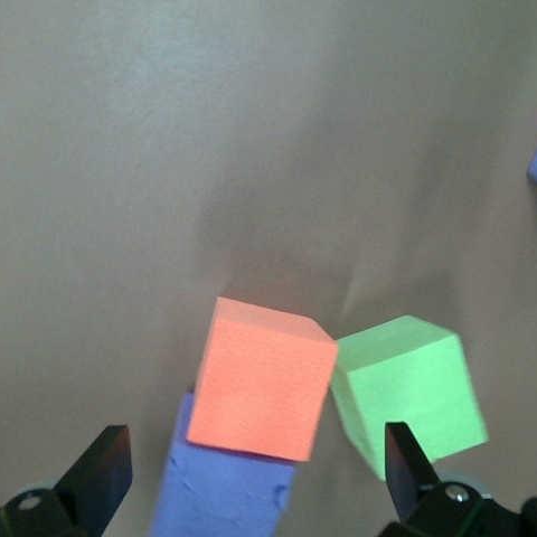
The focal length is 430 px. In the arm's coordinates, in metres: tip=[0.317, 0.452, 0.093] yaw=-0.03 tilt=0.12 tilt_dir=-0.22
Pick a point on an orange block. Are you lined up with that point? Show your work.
Orange block: pixel (267, 364)
Going straight down, the gripper lands at: (253, 390)
Gap right in the picture ~ 0.007 m
Gap up in the picture ~ 0.012 m
Picture right, in the arm's axes = (cos(yaw), sin(yaw)) = (cos(-0.03), sin(-0.03)) = (1.000, -0.030)
Picture up, in the arm's axes = (-sin(yaw), cos(yaw)) = (0.030, 1.000)
Move = gap right * picture right + gap up * picture up = 0.007 * (1.000, -0.030) + 0.012 * (0.030, 1.000) = (0.007, 0.012) m
Target = tip + move = (0.317, 0.452) + (0.007, 0.012) = (0.324, 0.464) m
Length of the move = sqrt(0.007**2 + 0.012**2) = 0.014 m
Lined up (within 0.02 m)? 0.014 < 0.02, so yes
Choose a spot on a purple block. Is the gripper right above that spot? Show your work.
Purple block: pixel (220, 492)
Going straight down, the gripper lands at: (253, 390)
Gap right in the picture ~ -0.016 m
Gap up in the picture ~ -0.051 m
Picture right, in the arm's axes = (cos(yaw), sin(yaw)) = (cos(-0.03), sin(-0.03)) = (1.000, -0.030)
Picture up, in the arm's axes = (-sin(yaw), cos(yaw)) = (0.030, 1.000)
Move = gap right * picture right + gap up * picture up = -0.016 * (1.000, -0.030) + (-0.051) * (0.030, 1.000) = (-0.018, -0.051) m
Target = tip + move = (0.317, 0.452) + (-0.018, -0.051) = (0.299, 0.401) m
Length of the move = sqrt((-0.018)**2 + (-0.051)**2) = 0.054 m
Lined up (within 0.02 m)? 0.054 >= 0.02, so no
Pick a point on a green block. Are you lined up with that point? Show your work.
Green block: pixel (399, 371)
Going straight down, the gripper lands at: (253, 390)
Gap right in the picture ~ 0.072 m
Gap up in the picture ~ 0.002 m
Picture right, in the arm's axes = (cos(yaw), sin(yaw)) = (cos(-0.03), sin(-0.03)) = (1.000, -0.030)
Picture up, in the arm's axes = (-sin(yaw), cos(yaw)) = (0.030, 1.000)
Move = gap right * picture right + gap up * picture up = 0.072 * (1.000, -0.030) + 0.002 * (0.030, 1.000) = (0.072, 0.000) m
Target = tip + move = (0.317, 0.452) + (0.072, 0.000) = (0.389, 0.452) m
Length of the move = sqrt(0.072**2 + 0.000**2) = 0.072 m
Lined up (within 0.02 m)? 0.072 >= 0.02, so no
